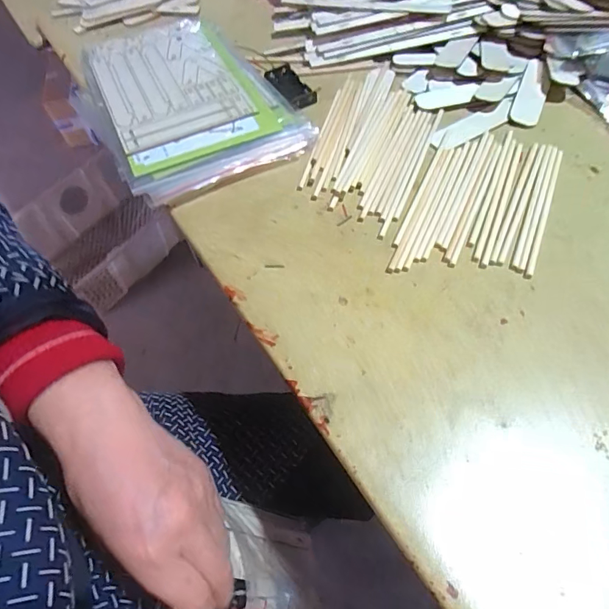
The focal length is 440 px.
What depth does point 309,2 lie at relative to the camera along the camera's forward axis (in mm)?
533

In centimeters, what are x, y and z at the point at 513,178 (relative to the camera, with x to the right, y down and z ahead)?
(18.2, -11.0, 38.3)

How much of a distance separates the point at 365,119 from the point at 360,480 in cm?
33.1

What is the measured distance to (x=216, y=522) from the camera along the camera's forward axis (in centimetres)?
28.1

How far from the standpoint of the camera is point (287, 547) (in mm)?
446

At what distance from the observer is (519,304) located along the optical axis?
1.049ft

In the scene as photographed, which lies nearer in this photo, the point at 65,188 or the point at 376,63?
the point at 376,63

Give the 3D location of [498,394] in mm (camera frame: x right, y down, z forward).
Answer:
(124, 57, 282)

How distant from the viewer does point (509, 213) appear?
1.181ft

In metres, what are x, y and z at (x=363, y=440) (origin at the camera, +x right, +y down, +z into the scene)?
(0.036, 0.084, 0.273)

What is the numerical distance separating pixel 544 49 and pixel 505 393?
394 mm

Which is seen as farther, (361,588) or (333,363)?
(361,588)

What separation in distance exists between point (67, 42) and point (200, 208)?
13.71 inches

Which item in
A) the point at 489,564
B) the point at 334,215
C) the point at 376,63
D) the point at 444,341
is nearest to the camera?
the point at 489,564

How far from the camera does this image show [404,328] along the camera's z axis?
316 mm

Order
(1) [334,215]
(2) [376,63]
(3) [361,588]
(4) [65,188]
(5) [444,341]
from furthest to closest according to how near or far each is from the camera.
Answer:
(4) [65,188] → (3) [361,588] → (2) [376,63] → (1) [334,215] → (5) [444,341]

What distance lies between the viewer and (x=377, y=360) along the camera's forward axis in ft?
0.992

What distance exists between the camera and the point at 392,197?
376 mm

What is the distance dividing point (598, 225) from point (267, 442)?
36.7cm

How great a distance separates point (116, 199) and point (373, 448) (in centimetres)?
130.5

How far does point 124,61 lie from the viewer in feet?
1.564

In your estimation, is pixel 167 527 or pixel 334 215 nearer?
pixel 167 527

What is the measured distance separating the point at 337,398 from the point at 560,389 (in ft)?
0.467
